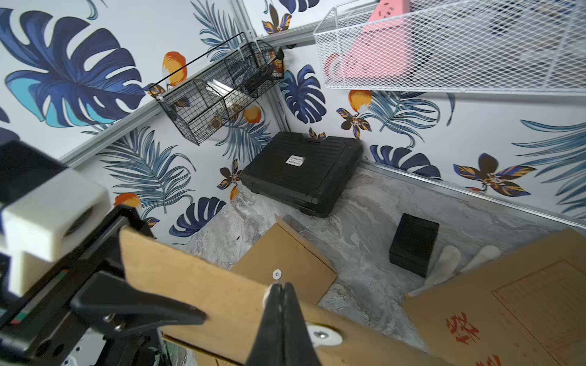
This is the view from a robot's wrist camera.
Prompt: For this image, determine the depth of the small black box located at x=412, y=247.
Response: 423 mm

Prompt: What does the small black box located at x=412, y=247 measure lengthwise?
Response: 107 mm

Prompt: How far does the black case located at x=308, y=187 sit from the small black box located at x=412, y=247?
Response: 285 mm

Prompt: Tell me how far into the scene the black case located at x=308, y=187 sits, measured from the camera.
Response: 600 mm

